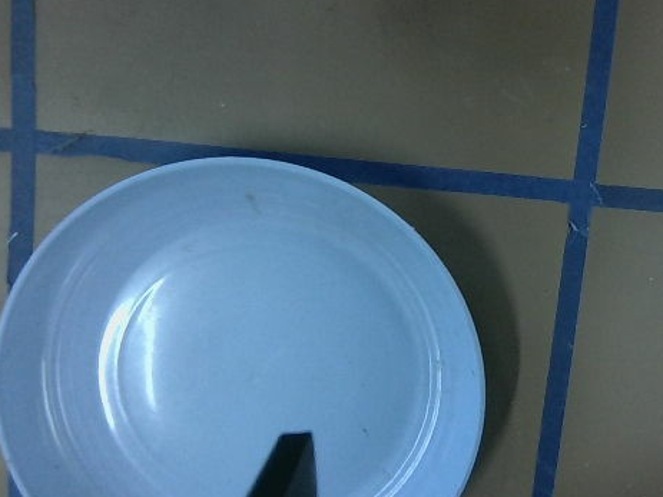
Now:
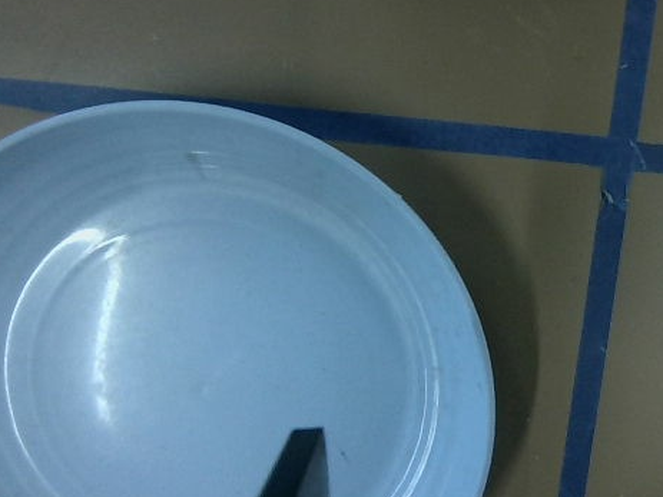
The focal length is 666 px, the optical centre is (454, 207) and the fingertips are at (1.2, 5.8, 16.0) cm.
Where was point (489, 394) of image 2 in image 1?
[481, 380]
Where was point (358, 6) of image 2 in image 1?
[380, 80]
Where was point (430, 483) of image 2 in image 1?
[433, 453]
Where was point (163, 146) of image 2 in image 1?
[229, 190]
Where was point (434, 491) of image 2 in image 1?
[437, 460]
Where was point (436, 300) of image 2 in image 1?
[439, 307]
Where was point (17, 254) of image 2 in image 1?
[112, 272]
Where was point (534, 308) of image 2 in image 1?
[516, 313]
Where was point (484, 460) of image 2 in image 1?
[476, 434]
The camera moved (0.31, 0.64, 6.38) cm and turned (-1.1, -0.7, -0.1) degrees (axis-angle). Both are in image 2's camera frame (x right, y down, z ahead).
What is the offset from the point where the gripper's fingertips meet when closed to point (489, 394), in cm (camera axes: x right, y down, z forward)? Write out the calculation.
In image 1: (481, 380)
Lens distortion: small
Without the rotation = (481, 380) rotated by (1.1, 0.7, 0.1) degrees = (489, 367)
Parallax in y = 367 - 394 = -27 px
Pixels from centre = 367 - 207 = 160 px
Depth = (focal length * move down - pixels from centre * move ahead) / parallax = (666 * 0.64 - 160 * 6.38) / (-27) = (426.24 - 1020.8) / (-27) = -594.56 / (-27) = 22.0 cm
Right of the camera = (x - centre x) * depth / focal length = (489 - 454) * 22.0 / 666 = 1.2 cm
Down from the camera = (y - centre y) * depth / focal length = (394 - 207) * 22.0 / 666 = 6.2 cm
Offset = (right, down, depth) - fingertips = (1.2, 6.2, 22.0) - (1.2, 5.8, 16.0) = (0.0, 0.4, 6.0) cm
Would closing now pinch that exact spot? no
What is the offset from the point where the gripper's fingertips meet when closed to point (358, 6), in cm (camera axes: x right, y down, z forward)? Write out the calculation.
In image 1: (380, 80)
Lens distortion: small
Without the rotation = (380, 80) rotated by (1.1, 0.7, 0.1) degrees = (388, 67)
Parallax in y = 67 - 6 = 61 px
Pixels from centre = 67 - 207 = -140 px
Depth = (focal length * move down - pixels from centre * move ahead) / parallax = (666 * 0.64 - (-140) * 6.38) / 61 = (426.24 - (-893.2)) / 61 = 1319.44 / 61 = 21.6 cm
Right of the camera = (x - centre x) * depth / focal length = (358 - 454) * 21.6 / 666 = -3.1 cm
Down from the camera = (y - centre y) * depth / focal length = (6 - 207) * 21.6 / 666 = -6.5 cm
Offset = (right, down, depth) - fingertips = (-3.1, -6.5, 21.6) - (1.2, 5.8, 16.0) = (-4.3, -12.3, 5.6) cm
Would closing now pinch that exact spot? no
